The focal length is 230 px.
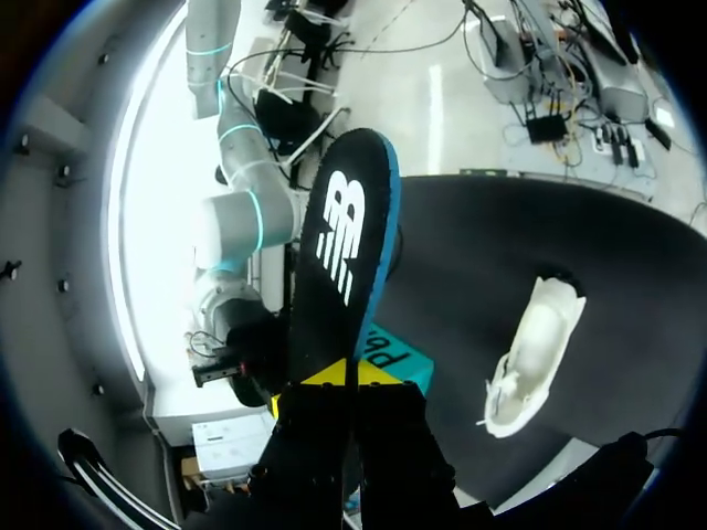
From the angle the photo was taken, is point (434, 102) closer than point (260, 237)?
No

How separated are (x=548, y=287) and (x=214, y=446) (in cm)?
350.0

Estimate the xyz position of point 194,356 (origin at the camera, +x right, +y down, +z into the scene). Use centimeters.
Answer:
(-236.3, 124.6, 268.9)

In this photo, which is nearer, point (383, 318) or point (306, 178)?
point (383, 318)

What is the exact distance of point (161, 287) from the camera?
2.227 meters

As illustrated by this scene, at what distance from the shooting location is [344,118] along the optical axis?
6.632 feet

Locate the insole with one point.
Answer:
(337, 248)

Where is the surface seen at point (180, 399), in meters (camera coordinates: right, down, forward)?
(-2.627, 1.921, 2.378)

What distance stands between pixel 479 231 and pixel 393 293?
26.4 centimetres

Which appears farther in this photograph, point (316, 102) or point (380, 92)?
point (316, 102)

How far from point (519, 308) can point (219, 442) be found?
3.454m

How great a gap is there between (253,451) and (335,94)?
4447 millimetres

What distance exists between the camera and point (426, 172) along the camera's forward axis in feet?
4.326

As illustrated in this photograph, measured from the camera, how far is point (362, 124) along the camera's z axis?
1.790 meters

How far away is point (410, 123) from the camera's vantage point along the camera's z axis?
1.375 m

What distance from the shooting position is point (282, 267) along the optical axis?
3.202 metres

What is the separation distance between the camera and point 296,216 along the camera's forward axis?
1.158 ft

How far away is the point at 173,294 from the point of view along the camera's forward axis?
2.346 meters
